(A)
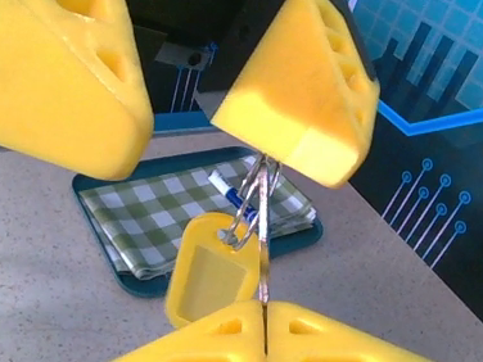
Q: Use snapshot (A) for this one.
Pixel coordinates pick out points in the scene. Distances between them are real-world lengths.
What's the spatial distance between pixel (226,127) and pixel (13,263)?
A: 47.3 centimeters
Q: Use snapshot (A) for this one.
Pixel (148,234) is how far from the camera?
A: 63.7 centimeters
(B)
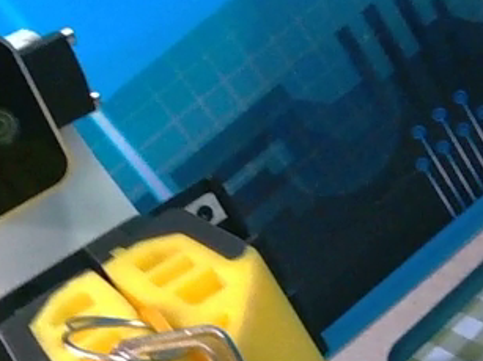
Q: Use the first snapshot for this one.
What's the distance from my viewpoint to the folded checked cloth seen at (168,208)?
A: 68.3 centimeters
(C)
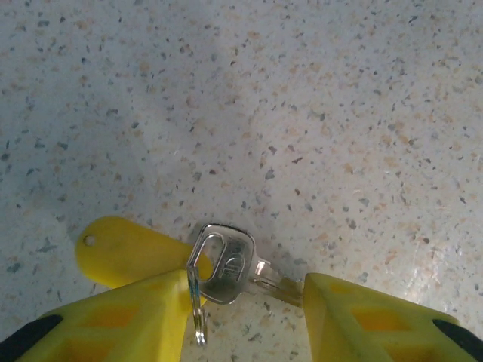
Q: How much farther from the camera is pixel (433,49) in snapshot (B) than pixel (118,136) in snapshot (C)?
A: 70.0 centimeters
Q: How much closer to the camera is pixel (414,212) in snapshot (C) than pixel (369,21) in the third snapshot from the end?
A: 67.9 centimeters
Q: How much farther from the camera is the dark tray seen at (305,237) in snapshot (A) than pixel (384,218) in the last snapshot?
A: 61.0 centimeters
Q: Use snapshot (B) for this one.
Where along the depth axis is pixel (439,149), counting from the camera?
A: 83.4 centimeters
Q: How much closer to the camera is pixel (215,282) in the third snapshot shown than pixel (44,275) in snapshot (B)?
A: 6.4 centimeters
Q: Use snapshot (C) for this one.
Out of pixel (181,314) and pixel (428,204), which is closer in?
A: Pixel (181,314)
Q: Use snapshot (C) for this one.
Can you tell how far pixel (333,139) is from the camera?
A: 11.3 centimeters
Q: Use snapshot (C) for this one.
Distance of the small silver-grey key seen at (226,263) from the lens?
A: 9.9 centimeters
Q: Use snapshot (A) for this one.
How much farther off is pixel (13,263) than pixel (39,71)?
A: 48.2 centimeters
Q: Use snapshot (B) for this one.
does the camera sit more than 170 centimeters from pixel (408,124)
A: No
